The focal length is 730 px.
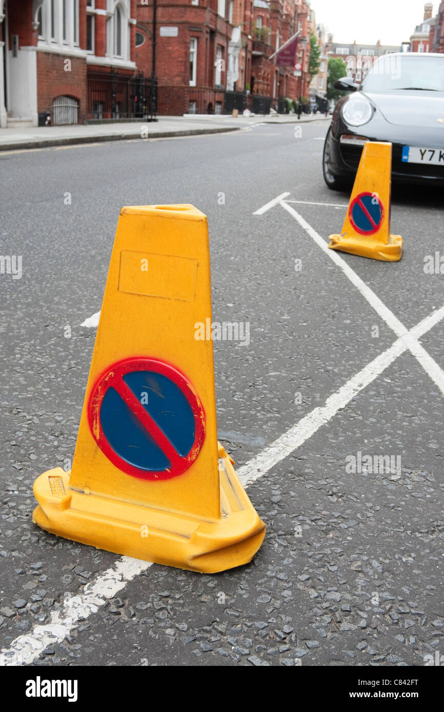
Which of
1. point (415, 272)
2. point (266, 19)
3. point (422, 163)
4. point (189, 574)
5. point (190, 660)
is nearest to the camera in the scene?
point (190, 660)

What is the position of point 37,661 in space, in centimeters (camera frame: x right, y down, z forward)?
(-44, 73, 173)

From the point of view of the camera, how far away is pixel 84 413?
2.31 meters

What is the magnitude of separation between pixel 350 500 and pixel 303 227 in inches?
205

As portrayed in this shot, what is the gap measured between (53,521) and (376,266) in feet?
14.2

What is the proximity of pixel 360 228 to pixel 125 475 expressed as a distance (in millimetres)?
4572

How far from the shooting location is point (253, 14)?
227 feet

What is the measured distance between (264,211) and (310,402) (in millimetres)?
5247

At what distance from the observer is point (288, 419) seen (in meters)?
3.14

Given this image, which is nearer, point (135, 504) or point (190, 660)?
point (190, 660)

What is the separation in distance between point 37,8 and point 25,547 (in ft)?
68.7

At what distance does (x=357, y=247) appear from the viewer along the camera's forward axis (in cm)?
626

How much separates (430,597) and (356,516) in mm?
436

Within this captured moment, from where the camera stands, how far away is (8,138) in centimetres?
1588

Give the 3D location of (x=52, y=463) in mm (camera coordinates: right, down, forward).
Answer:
(-617, 393, 2652)

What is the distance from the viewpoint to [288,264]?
19.3ft

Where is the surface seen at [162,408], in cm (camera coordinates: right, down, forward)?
(-18, 16, 221)

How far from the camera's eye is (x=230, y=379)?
3.55m

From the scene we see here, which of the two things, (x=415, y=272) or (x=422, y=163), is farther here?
(x=422, y=163)

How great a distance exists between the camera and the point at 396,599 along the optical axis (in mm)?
2010

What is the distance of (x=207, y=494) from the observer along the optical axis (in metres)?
2.19

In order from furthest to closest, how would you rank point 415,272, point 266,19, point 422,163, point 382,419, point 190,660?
point 266,19 > point 422,163 > point 415,272 > point 382,419 > point 190,660
